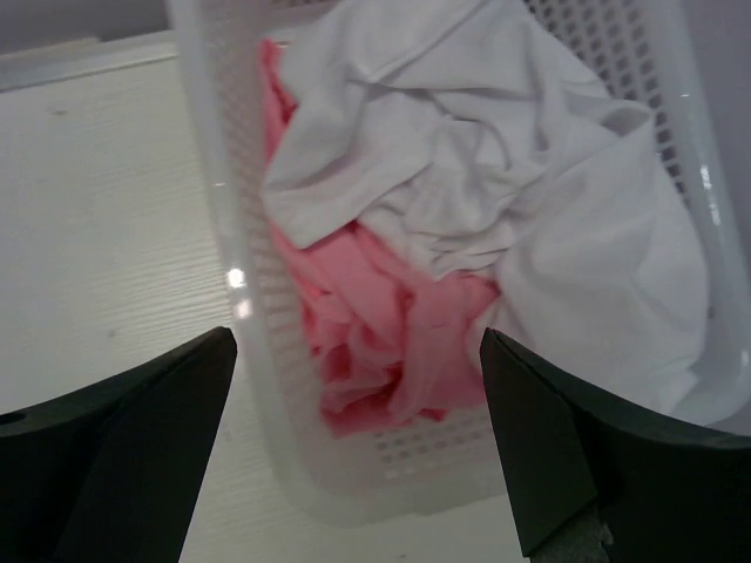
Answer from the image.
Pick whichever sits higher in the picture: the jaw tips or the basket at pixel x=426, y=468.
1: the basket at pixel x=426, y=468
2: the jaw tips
2
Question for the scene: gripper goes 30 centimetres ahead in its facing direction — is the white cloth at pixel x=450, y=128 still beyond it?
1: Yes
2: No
2
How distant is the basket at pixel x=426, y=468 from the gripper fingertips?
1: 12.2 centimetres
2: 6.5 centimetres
1
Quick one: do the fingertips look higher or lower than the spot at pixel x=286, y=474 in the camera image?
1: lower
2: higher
2
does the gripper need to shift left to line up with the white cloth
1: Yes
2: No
2
